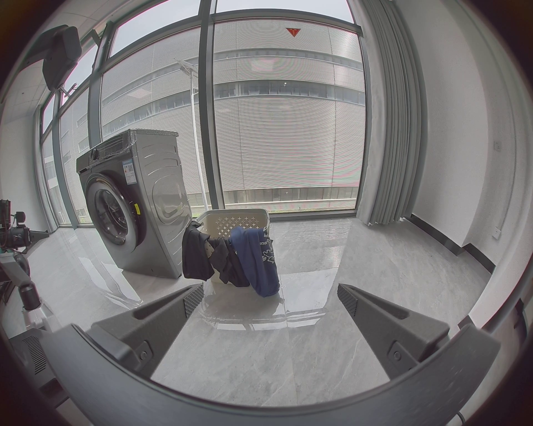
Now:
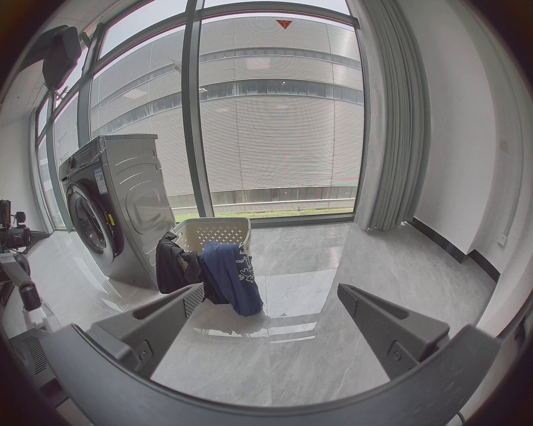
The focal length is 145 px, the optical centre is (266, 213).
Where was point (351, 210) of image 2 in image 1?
[352, 206]
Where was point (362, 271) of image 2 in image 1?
[364, 259]
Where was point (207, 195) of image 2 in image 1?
[219, 192]
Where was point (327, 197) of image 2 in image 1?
[328, 197]
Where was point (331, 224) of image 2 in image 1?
[335, 219]
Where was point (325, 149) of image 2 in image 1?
[326, 148]
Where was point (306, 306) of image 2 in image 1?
[317, 288]
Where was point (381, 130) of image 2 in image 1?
[380, 133]
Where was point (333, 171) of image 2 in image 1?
[334, 171]
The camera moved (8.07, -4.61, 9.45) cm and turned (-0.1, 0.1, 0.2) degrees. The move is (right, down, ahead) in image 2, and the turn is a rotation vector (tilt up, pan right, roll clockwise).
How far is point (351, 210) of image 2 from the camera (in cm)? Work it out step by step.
Same point in image 1: (352, 206)
Lens distortion: too large to triangulate
Depth ≈ 140.6 cm
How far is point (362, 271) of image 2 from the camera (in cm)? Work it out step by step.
Same point in image 1: (364, 259)
Lens distortion: too large to triangulate
Depth ≈ 76.0 cm
